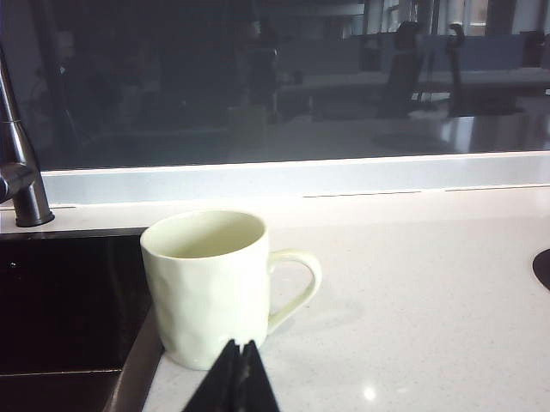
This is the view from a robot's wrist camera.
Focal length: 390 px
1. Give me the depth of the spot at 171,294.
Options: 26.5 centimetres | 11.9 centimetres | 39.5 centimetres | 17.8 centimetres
26.5 centimetres
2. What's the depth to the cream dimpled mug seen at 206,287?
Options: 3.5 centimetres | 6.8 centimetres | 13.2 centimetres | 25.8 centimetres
25.8 centimetres
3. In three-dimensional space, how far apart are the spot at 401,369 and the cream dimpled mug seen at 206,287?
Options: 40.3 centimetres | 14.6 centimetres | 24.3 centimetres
14.6 centimetres
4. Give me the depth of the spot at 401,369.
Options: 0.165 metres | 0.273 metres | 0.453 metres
0.273 metres
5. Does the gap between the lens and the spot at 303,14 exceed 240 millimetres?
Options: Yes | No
Yes
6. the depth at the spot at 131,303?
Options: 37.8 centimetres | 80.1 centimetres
37.8 centimetres
